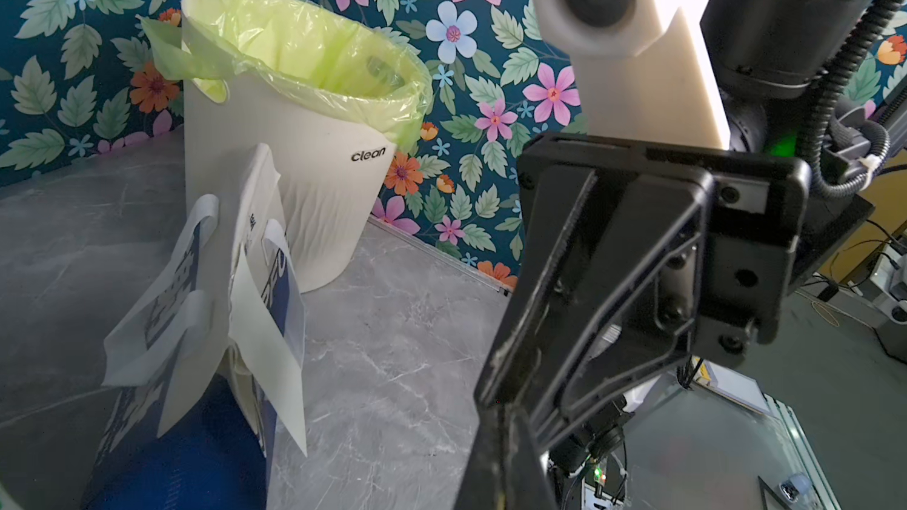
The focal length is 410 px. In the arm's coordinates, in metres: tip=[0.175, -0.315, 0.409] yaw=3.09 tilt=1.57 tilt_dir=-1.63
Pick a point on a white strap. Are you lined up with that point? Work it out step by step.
White strap: at (136, 360)
Going straight down, the gripper lands: below the image
Gap right in the image ≈ -0.184 m
Gap up in the image ≈ 0.142 m
Image right, in the arm's axes = (cos(yaw), sin(yaw)) = (cos(3.09), sin(3.09)) = (-0.999, 0.052)
Image up, in the arm's axes = (-sin(yaw), cos(yaw)) = (-0.052, -0.999)
Move = gap right × image right + gap up × image up = -0.184 × (-0.999, 0.052) + 0.142 × (-0.052, -0.999) = (0.176, -0.151) m
New position = tip + move = (0.175, -0.315) + (0.176, -0.151) = (0.351, -0.466) m
Length of the move = √(0.176² + (-0.151)²) = 0.232 m
Lined up (within 0.02 m)? 0.232 ≥ 0.02, so no
